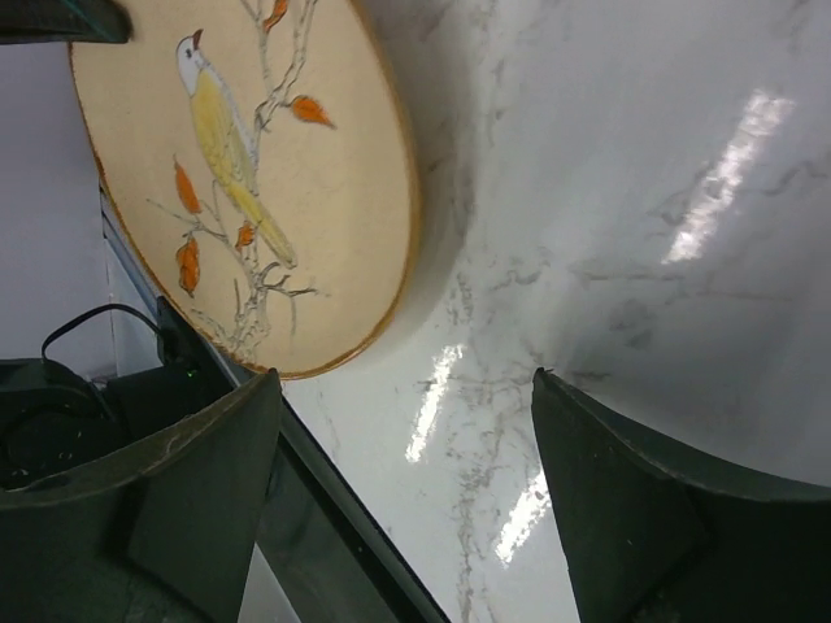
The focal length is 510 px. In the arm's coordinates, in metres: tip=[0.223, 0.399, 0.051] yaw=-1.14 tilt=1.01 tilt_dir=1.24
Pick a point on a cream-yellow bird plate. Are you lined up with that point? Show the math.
Cream-yellow bird plate: pixel (249, 136)
Where the gripper would land, going straight down: (490, 356)
Error right in the image ≈ -0.109 m
Error up in the image ≈ 0.077 m
Image right, in the arm's axes = (cos(yaw), sin(yaw)) = (cos(-1.14), sin(-1.14)) = (0.418, -0.909)
Image up, in the arm's axes = (-sin(yaw), cos(yaw)) = (0.909, 0.418)
Move = error right × image right + error up × image up = -0.109 × (0.418, -0.909) + 0.077 × (0.909, 0.418) = (0.024, 0.131) m
Goal = tip + move = (0.223, 0.399) + (0.024, 0.131) = (0.247, 0.530) m
Length of the move = √(0.024² + 0.131²) = 0.133 m
Lined up (within 0.02 m)? 0.133 ≥ 0.02, so no
